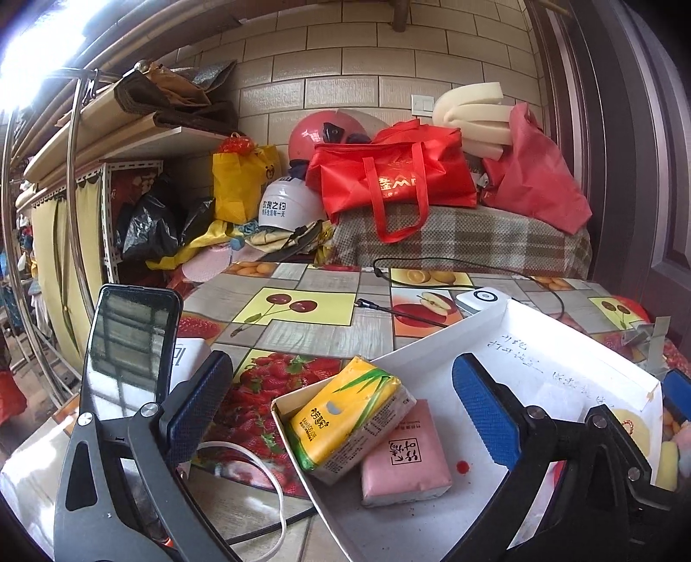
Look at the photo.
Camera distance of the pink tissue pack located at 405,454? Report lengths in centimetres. 12.8 centimetres
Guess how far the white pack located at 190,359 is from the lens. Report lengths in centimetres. 19.6 centimetres
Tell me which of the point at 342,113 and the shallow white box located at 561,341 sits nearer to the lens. the shallow white box located at 561,341
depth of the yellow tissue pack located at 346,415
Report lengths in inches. 5.3 inches
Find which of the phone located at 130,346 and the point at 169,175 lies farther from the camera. the point at 169,175
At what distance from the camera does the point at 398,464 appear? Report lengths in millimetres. 122 millimetres
